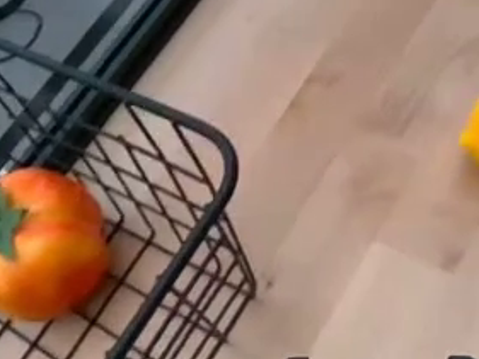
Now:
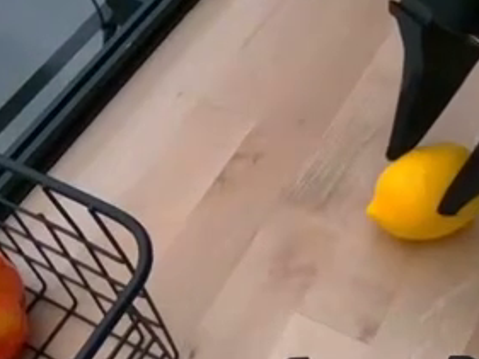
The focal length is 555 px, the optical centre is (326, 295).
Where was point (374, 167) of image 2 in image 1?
[459, 88]
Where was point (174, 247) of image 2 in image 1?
[251, 175]
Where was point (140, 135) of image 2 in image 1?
[211, 62]
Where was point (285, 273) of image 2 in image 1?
[363, 200]
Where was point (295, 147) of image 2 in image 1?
[372, 68]
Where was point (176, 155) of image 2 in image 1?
[248, 81]
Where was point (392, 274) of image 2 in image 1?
[478, 200]
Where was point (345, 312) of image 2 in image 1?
[427, 239]
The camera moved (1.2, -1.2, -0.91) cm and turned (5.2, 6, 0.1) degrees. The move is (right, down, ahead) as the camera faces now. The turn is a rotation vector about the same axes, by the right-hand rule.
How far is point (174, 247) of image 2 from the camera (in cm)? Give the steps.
In image 1: (251, 175)
Lens distortion: small
Without the rotation = (251, 175) rotated by (-5.2, -6, -0.1) degrees = (192, 225)
Shift in y = 225 - 247 = -22 px
Pixels from centre = 225 - 295 = -70 px
Depth = (focal length × move down - pixels from centre × move ahead) / shift = (555 × (-1.2) - (-70) × (-0.91)) / (-22) = (-666 - 63.7) / (-22) = -729.7 / (-22) = 33.2 cm
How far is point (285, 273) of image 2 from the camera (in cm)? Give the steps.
In image 1: (363, 200)
Lens distortion: small
Without the rotation = (363, 200) rotated by (-5.2, -6, -0.1) degrees = (305, 251)
Shift in y = 251 - 273 = -22 px
Pixels from centre = 251 - 295 = -44 px
Depth = (focal length × move down - pixels from centre × move ahead) / shift = (555 × (-1.2) - (-44) × (-0.91)) / (-22) = (-666 - 40.04) / (-22) = -706.04 / (-22) = 32.1 cm
